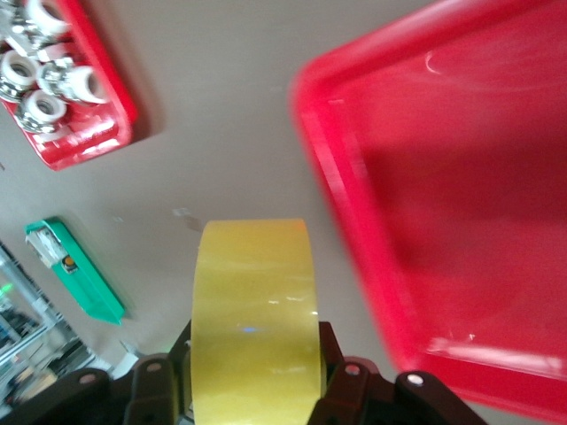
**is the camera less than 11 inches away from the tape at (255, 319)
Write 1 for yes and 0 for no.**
1

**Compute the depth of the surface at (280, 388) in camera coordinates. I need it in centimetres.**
12.7 centimetres.

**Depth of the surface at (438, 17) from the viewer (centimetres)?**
19.1 centimetres.

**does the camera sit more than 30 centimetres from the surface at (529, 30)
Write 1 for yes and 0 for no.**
0

